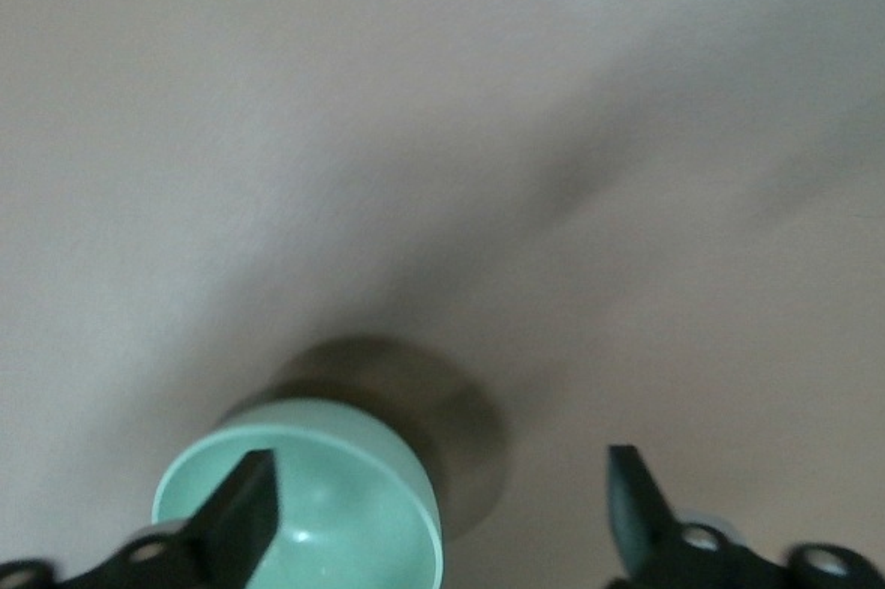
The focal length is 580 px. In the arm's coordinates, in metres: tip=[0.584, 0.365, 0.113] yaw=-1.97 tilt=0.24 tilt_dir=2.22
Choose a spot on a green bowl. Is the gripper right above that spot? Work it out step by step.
Green bowl: at (358, 535)
Going straight down, the gripper lands at: (487, 298)
Error right in the picture ≈ -0.068 m
Error up in the picture ≈ -0.132 m
Picture right, in the arm's axes = (cos(yaw), sin(yaw)) = (cos(-1.97), sin(-1.97)) = (-0.389, -0.921)
Picture up, in the arm's axes = (-sin(yaw), cos(yaw)) = (0.921, -0.389)
Move = error right · picture right + error up · picture up = -0.068 · (-0.389, -0.921) + (-0.132) · (0.921, -0.389) = (-0.095, 0.114) m
Target = tip + move = (0.584, 0.365) + (-0.095, 0.114) = (0.489, 0.479) m
Distance to move = √((-0.095)² + 0.114²) = 0.148 m
Lined up (within 0.02 m)? 0.148 ≥ 0.02, so no
